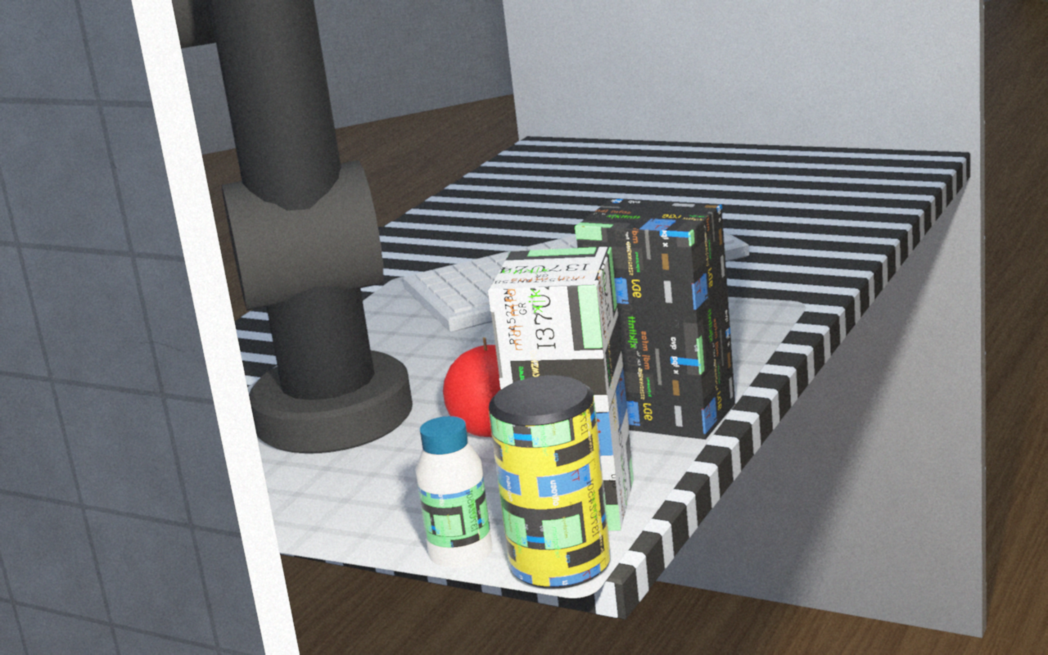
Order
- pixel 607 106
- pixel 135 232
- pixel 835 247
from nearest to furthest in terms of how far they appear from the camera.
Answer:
pixel 135 232, pixel 835 247, pixel 607 106

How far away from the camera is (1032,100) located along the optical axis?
4.05m

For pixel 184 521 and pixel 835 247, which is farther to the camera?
pixel 835 247

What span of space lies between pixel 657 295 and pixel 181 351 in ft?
1.89

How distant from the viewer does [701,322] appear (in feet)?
3.80

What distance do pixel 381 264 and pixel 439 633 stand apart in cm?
101.0

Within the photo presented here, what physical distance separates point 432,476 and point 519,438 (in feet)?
0.28

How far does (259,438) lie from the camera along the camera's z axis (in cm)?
126.7

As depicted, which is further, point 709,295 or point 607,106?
point 607,106

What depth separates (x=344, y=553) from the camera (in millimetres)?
1094

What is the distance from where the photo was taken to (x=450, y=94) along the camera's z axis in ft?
15.20

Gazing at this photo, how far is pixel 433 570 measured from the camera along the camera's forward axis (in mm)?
1060

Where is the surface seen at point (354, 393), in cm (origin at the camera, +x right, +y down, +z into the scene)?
(-13.1, 5.1, 125.0)

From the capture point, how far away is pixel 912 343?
186.2cm

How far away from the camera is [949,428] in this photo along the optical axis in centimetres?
188.3

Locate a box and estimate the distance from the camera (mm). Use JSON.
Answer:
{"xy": [669, 311], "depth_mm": 1158}

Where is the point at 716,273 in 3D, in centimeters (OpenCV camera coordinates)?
(14.0, -4.0, 117.7)

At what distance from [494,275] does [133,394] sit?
867mm
